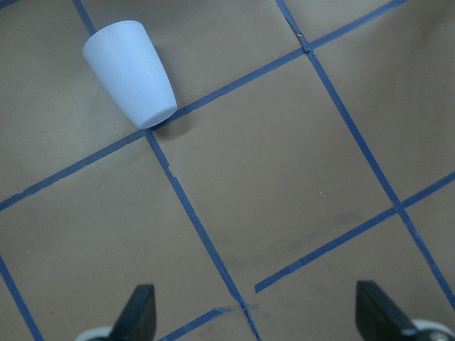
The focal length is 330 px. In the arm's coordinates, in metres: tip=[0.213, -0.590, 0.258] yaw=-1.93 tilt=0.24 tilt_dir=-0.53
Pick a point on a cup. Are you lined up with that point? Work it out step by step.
Cup: pixel (121, 53)
Going straight down, the gripper lands at: (231, 242)
Error right in the picture ≈ -0.118 m
Error up in the picture ≈ 0.213 m
Picture right, in the arm's axes = (cos(yaw), sin(yaw)) = (cos(-1.93), sin(-1.93)) = (-0.352, -0.936)
Picture up, in the arm's axes = (-sin(yaw), cos(yaw)) = (0.936, -0.352)
Move = error right × picture right + error up × picture up = -0.118 × (-0.352, -0.936) + 0.213 × (0.936, -0.352) = (0.241, 0.035) m
New position = tip + move = (0.213, -0.590) + (0.241, 0.035) = (0.454, -0.555) m
Distance to move = √(0.241² + 0.035²) = 0.244 m
Lined up (within 0.02 m)? 0.244 ≥ 0.02, so no
